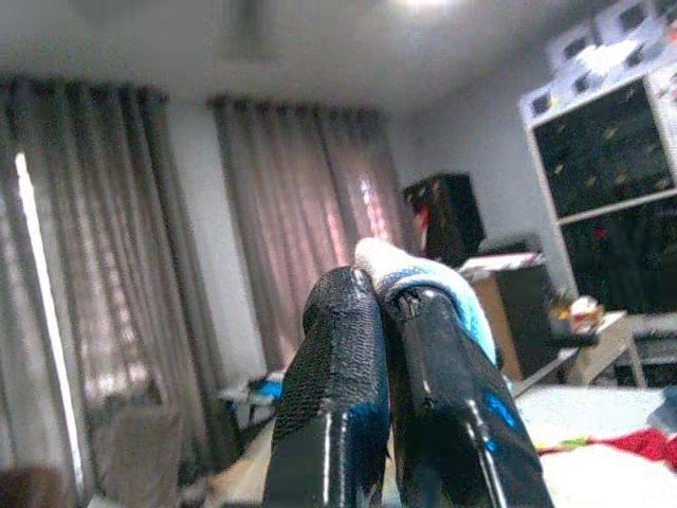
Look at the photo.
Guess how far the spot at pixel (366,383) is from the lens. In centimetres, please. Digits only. 6.1
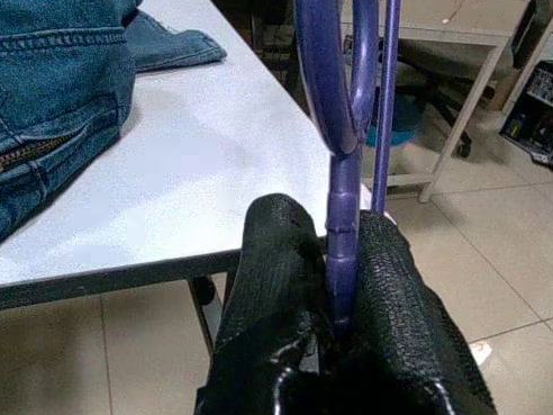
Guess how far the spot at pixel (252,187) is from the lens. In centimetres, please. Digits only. 28.7
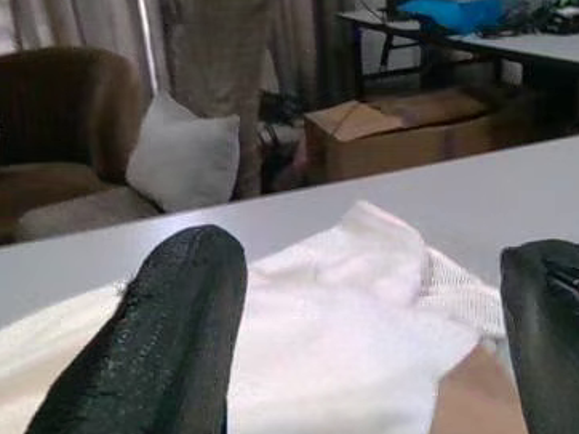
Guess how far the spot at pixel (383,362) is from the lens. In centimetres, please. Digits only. 22.5
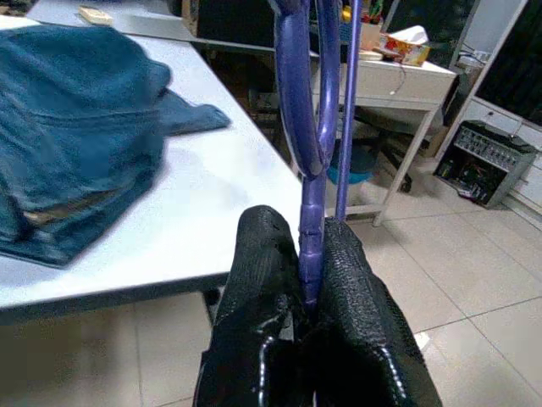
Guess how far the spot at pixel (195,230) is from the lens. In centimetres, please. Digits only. 28.1
